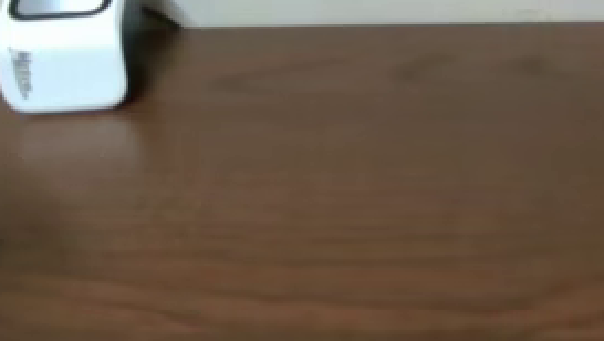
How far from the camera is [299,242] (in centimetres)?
37.4

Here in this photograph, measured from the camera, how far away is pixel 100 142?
47.3 centimetres

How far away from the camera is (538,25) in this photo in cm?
57.5

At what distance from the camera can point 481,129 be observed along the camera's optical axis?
451 millimetres

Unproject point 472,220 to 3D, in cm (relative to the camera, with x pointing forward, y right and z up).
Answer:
(37.9, 9.1, -2.6)

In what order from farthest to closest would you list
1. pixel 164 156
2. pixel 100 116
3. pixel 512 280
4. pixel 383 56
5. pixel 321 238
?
pixel 383 56 > pixel 100 116 > pixel 164 156 > pixel 321 238 > pixel 512 280

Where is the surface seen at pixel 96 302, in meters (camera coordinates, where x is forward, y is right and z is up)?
(0.351, -0.098, -0.063)

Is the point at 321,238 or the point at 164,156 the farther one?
the point at 164,156

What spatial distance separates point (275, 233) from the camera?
0.38 meters

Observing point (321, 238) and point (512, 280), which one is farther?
point (321, 238)

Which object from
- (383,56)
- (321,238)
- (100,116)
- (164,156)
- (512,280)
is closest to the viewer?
(512,280)

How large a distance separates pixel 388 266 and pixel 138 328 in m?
0.12

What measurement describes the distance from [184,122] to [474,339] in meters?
0.26

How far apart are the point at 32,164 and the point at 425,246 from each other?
0.25m

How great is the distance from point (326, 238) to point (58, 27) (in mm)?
236

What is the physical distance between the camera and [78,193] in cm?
42.6

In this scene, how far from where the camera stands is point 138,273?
1.197 feet

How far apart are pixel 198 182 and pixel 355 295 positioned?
0.431ft

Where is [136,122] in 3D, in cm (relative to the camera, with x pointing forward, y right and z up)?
(49.2, -11.2, 3.3)

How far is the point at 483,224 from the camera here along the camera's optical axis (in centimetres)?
37.5

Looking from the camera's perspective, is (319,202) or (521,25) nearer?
(319,202)

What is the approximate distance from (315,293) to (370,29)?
0.31 metres

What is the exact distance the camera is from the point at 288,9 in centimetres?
59.6
